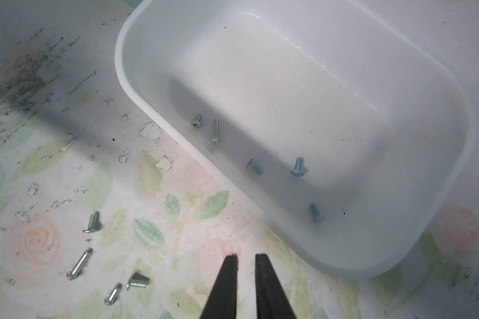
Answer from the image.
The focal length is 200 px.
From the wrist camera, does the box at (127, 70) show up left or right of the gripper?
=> left
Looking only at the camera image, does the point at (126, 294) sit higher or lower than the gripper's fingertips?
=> Lower.
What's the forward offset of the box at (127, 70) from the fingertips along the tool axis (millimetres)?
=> 91
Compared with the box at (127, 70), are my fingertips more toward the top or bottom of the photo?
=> Bottom.
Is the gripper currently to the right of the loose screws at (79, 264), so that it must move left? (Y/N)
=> Y.
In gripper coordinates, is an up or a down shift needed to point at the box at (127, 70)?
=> up
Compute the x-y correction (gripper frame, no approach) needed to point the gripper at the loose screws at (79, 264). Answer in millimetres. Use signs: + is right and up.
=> -149, -81
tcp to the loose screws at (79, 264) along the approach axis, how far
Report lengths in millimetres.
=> 54
